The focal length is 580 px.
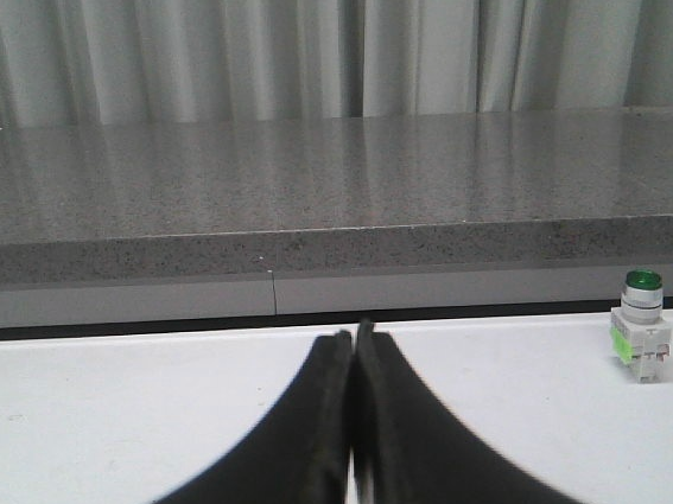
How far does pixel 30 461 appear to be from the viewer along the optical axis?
0.397 m

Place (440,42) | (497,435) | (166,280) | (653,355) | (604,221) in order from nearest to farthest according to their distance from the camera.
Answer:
1. (497,435)
2. (653,355)
3. (604,221)
4. (166,280)
5. (440,42)

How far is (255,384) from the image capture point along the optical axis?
0.465 metres

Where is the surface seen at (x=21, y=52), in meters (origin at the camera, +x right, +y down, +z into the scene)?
(-0.567, -0.360, 1.066)

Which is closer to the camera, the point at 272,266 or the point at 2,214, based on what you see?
the point at 272,266

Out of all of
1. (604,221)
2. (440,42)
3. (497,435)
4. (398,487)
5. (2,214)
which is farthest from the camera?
(440,42)

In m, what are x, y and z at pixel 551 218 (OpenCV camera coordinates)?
(0.188, -0.029, 0.506)

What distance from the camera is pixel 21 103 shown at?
43.53 inches

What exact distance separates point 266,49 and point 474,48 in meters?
0.381

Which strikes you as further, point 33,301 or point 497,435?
point 33,301

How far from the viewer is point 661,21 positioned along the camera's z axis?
1.103 metres

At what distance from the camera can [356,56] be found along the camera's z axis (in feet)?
3.571

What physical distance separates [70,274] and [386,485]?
0.515m

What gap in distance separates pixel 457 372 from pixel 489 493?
0.415 m

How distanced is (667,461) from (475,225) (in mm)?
225

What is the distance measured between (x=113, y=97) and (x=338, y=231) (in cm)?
78.5

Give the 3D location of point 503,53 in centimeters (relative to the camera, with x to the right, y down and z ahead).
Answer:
(30.7, -36.4, 105.6)

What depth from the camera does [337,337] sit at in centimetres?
12.1

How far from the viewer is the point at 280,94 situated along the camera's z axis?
1109 millimetres

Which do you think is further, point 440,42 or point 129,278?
point 440,42

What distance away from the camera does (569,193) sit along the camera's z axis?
57.0 centimetres

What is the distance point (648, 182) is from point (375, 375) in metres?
0.599

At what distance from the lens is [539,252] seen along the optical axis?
51.5 centimetres
